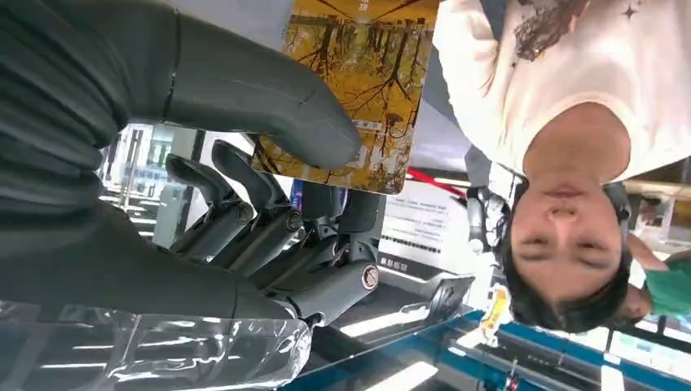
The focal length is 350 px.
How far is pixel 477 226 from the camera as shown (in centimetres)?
190.4
